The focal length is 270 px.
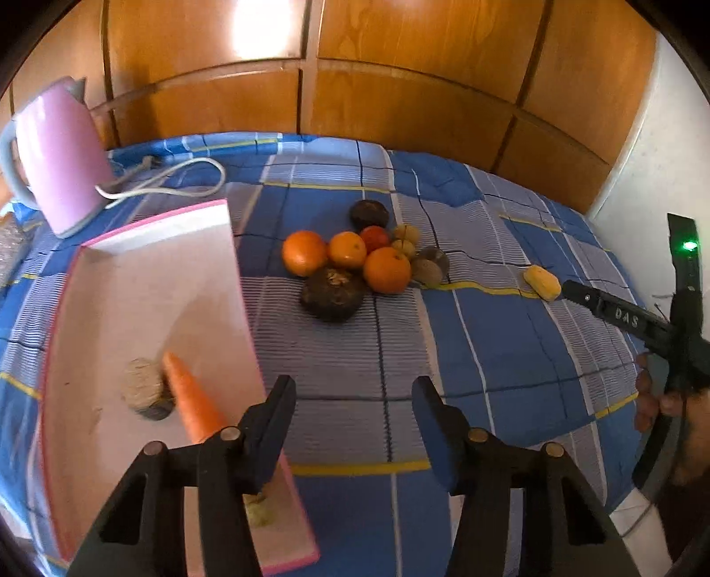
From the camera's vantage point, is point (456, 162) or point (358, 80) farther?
point (456, 162)

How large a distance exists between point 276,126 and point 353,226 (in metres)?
0.273

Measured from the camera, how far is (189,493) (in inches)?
4.55

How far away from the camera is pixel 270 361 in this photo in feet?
0.596

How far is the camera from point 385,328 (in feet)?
0.698

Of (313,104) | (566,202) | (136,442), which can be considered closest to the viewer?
(136,442)

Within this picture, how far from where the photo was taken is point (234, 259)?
7.96 inches

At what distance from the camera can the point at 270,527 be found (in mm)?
113

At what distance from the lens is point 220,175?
0.313 meters

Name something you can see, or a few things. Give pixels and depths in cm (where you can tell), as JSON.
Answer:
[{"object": "pink-rimmed white tray", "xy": [147, 284], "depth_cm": 19.8}, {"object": "pink kettle", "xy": [58, 160]}, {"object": "carrot", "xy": [191, 404], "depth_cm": 13.1}, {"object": "white cord", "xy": [178, 182]}]

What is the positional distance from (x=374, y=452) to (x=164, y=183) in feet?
1.434

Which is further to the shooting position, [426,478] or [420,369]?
[420,369]

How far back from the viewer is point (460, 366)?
0.199 m

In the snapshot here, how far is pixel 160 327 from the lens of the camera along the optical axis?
0.177m

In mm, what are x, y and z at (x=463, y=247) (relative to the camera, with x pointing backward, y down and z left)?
(-291, -71, -128)

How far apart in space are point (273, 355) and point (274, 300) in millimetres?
50

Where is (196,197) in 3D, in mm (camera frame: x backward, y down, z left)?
(-284, -142, 198)

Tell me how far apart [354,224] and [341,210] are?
0.030 metres
